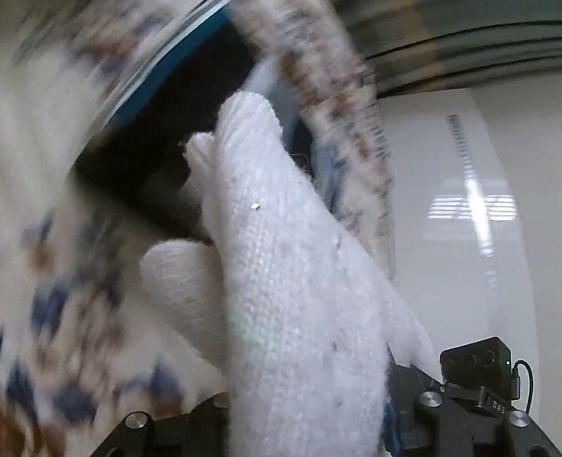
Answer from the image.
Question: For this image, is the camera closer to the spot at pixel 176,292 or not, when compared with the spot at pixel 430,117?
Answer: yes

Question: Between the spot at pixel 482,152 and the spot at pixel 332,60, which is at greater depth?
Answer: the spot at pixel 482,152

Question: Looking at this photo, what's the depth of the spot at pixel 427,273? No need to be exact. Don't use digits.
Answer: ninety-two centimetres

